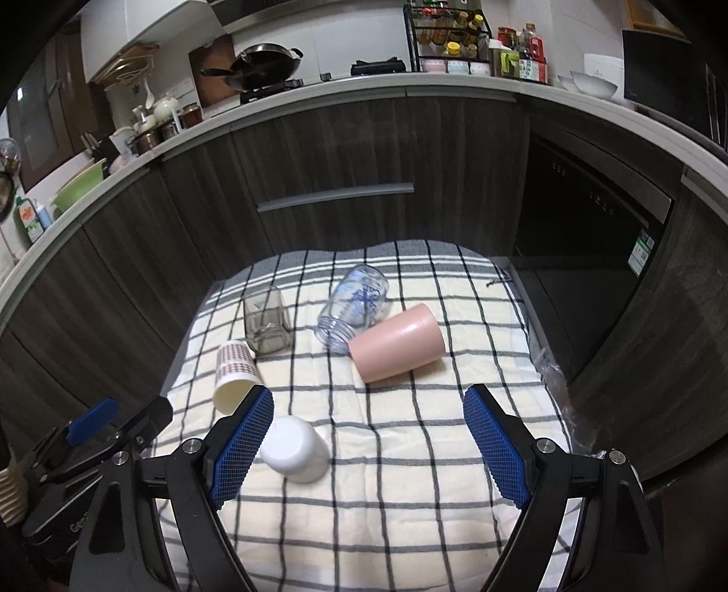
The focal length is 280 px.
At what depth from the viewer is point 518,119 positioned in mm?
655

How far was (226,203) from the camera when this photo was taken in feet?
3.12

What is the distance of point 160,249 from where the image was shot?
872 mm

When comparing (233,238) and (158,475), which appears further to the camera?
(233,238)

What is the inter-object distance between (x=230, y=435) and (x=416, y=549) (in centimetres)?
25.6

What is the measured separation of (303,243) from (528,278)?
34.90 inches

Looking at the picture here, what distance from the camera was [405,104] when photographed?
26.88 inches

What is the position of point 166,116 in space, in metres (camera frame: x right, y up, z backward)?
(-1.052, 1.025, -0.896)

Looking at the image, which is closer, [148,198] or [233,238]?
[148,198]

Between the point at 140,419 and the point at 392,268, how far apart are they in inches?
17.97

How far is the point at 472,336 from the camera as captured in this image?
0.39m

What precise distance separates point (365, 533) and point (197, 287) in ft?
4.10

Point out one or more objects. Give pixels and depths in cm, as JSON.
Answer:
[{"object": "pink cup", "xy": [397, 343], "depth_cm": 32.3}]

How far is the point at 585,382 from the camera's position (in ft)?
1.83

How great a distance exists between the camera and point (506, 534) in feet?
0.65

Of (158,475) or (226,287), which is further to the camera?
(226,287)

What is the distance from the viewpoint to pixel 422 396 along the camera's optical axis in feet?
1.10

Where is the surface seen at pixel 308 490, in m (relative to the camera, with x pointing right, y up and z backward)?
(-0.068, -0.199, -0.268)
